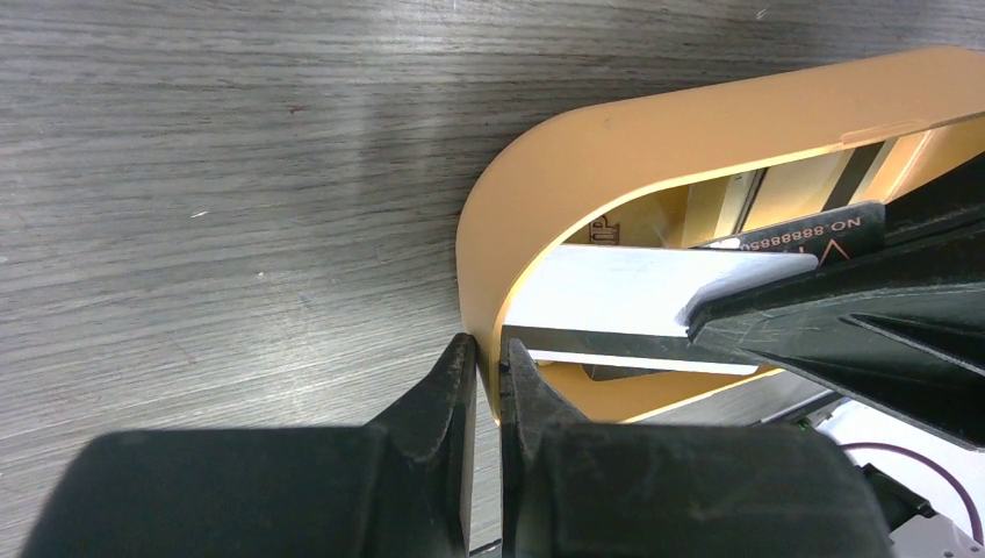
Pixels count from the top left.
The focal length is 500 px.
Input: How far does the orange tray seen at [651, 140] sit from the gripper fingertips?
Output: about 2.9 inches
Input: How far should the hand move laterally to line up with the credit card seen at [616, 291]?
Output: right 1.5 inches
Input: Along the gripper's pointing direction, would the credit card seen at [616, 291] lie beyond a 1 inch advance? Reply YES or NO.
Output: NO
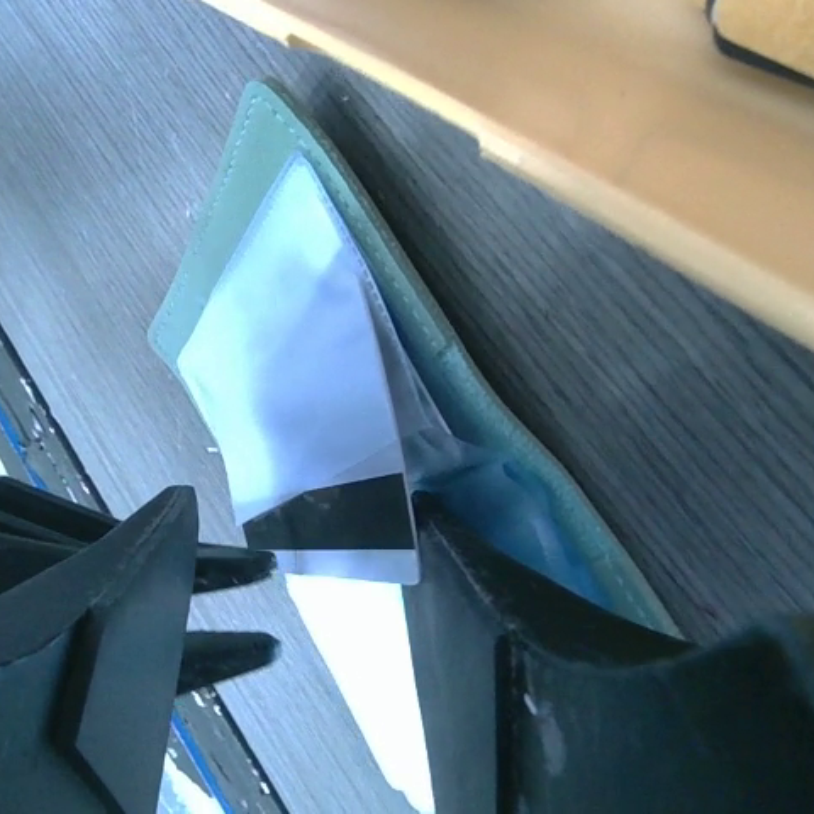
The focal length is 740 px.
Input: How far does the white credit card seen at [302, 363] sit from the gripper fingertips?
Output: about 1.1 inches
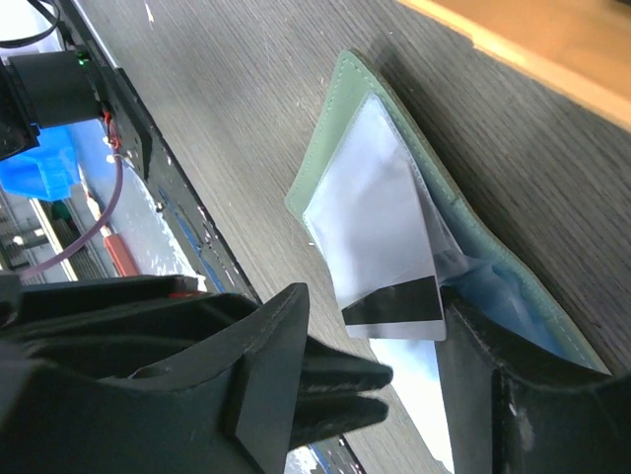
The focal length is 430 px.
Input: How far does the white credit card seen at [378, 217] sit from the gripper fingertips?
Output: about 1.1 inches
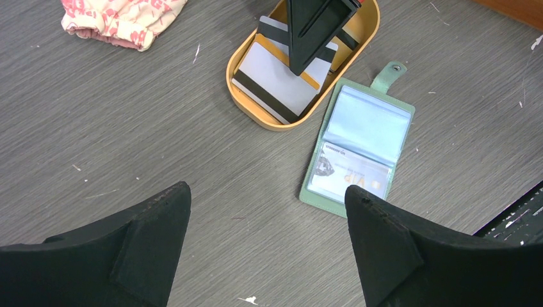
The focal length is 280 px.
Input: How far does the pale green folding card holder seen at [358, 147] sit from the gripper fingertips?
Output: about 8.2 inches
